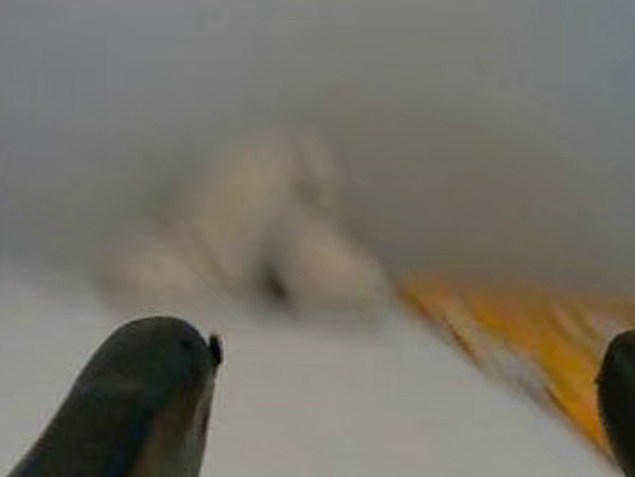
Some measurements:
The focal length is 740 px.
From this vantage point, how far off is the spot at [142, 357]?
A: 17.6 cm
B: 8.7 cm
B
From this vantage point, how far off is the spot at [506, 350]?
A: 72.3 cm
B: 171.6 cm
C: 111.4 cm
D: 46.9 cm
C
From this vantage point, how far off is the spot at [455, 354]?
A: 108.6 cm
B: 56.6 cm
A
From this vantage point, how far off is the spot at [97, 452]?
A: 2.4 cm
B: 6.7 cm
C: 3.4 cm
D: 4.8 cm
B
From this vantage point, how far off is the spot at [75, 408]?
A: 3.6 cm
B: 15.6 cm
C: 7.5 cm
D: 1.7 cm
C
From this vantage point, how far off is the spot at [504, 359]?
A: 105.2 cm
B: 312.3 cm
C: 181.3 cm
D: 538.1 cm
A
What's the distance to the spot at [182, 395] from the camera position?
A: 14.5 cm
B: 8.5 cm
B
